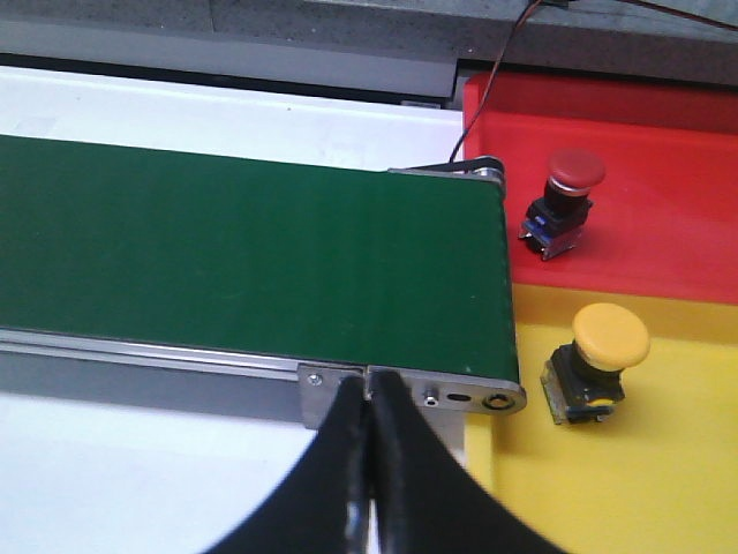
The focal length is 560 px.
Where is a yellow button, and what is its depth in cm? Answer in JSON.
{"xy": [611, 335], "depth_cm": 28.7}
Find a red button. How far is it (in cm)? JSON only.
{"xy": [578, 167], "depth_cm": 36.8}
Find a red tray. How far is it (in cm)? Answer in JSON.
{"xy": [662, 224], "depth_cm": 44.6}
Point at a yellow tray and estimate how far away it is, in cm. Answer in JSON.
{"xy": [639, 481], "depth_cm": 31.4}
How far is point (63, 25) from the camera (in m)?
0.528
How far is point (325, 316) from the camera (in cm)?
29.8
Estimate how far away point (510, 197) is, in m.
0.461
